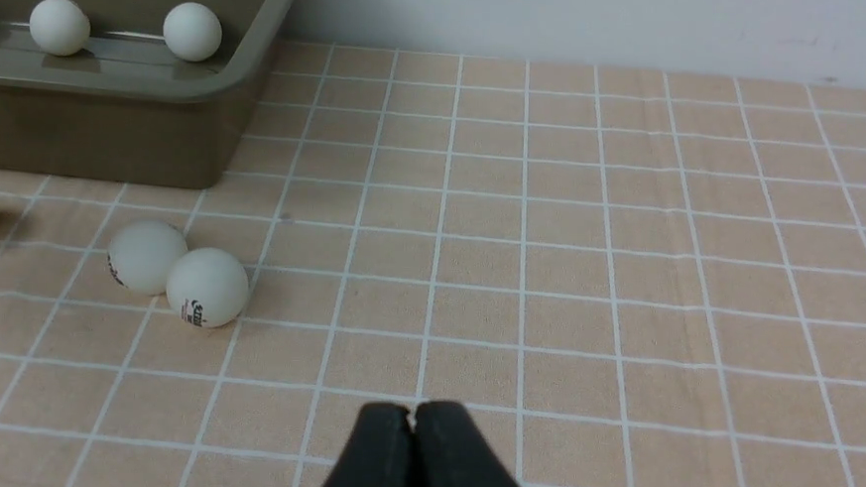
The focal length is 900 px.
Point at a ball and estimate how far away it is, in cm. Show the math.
Pixel: (206, 290)
Edge pixels: (178, 260), (237, 314)
Span in the image = sqrt((237 - 178)**2 + (314 - 260)**2) = 80 px
True span ~ 3.9 cm
Distance = focal length * true span / span in the image = 900 * 3.9 / 80 = 43.9 cm
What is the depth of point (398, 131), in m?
0.586
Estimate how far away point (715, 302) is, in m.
0.472
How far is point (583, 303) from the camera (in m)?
0.472
